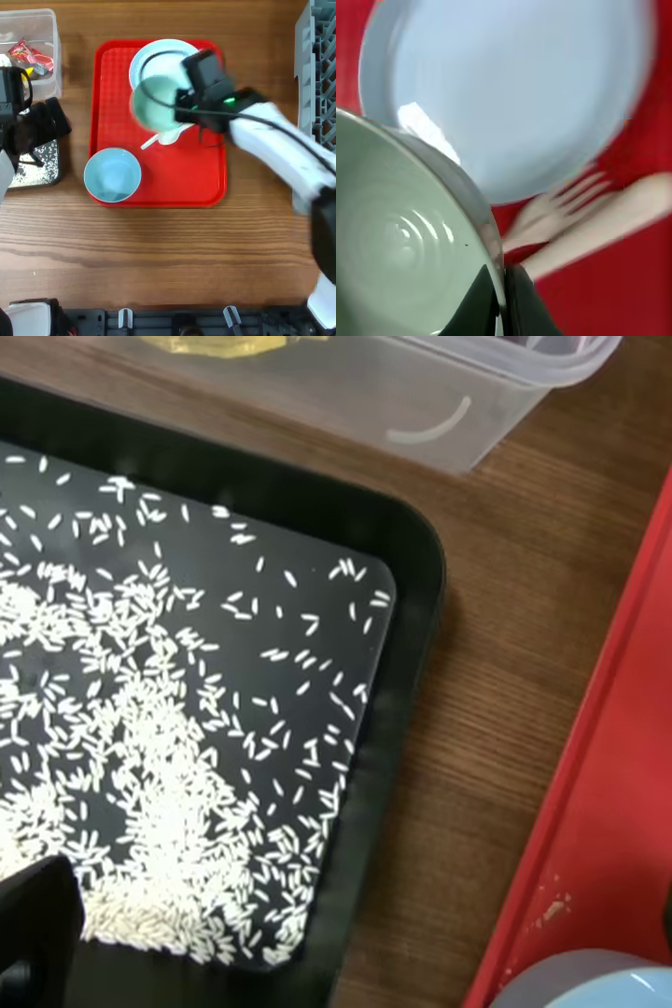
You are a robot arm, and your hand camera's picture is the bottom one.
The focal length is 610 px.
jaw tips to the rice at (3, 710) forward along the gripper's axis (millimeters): 118
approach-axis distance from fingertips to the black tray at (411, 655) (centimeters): 12
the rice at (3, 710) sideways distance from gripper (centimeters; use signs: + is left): 13
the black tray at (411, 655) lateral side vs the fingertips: right
